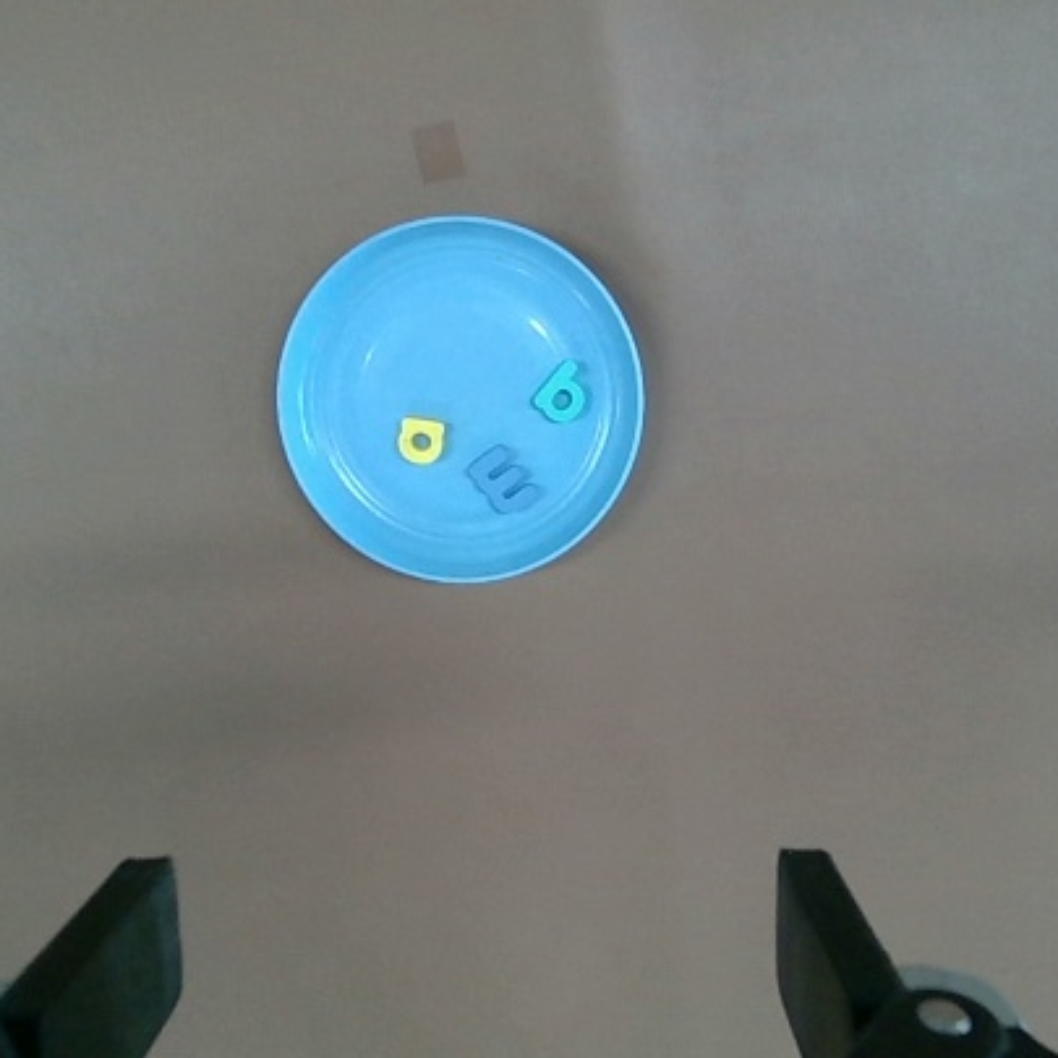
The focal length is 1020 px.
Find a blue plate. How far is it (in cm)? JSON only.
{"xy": [461, 380], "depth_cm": 56.3}
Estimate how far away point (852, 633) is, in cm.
59.2
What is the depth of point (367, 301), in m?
0.550
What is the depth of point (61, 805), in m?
0.608
